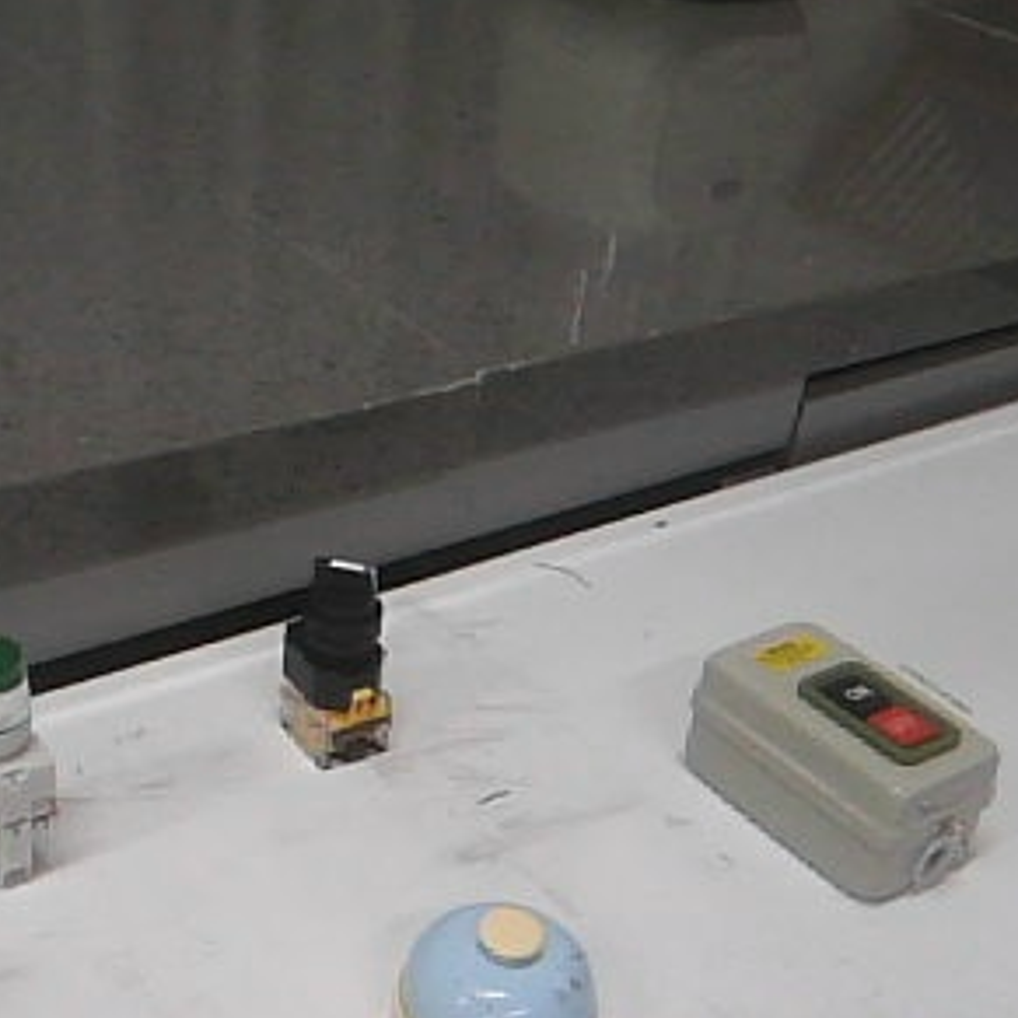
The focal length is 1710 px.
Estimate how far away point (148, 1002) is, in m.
0.525
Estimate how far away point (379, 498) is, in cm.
70.3
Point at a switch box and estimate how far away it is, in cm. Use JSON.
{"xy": [858, 774], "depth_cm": 57.4}
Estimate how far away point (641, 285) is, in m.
0.774
